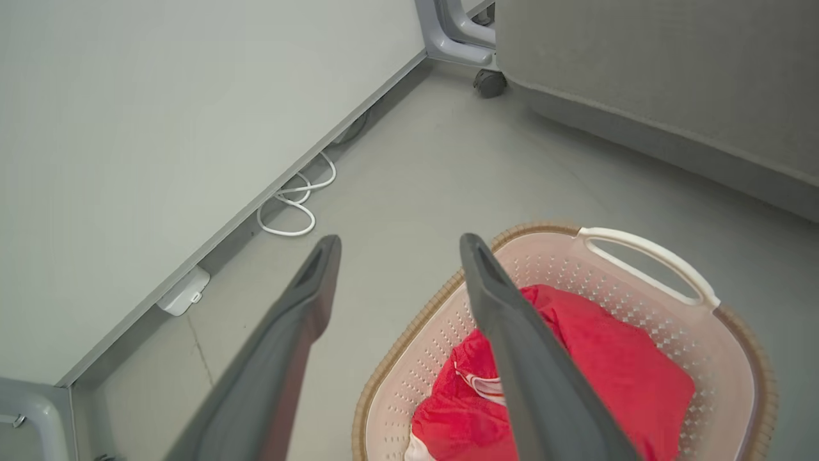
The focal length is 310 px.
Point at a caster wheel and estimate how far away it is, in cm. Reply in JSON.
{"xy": [490, 80], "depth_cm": 63.8}
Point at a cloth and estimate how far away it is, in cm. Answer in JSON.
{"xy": [644, 388], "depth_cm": 25.2}
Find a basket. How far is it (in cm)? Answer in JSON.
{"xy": [547, 253], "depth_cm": 32.7}
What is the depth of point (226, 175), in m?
0.51
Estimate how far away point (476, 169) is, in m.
0.57
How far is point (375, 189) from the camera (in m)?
0.61
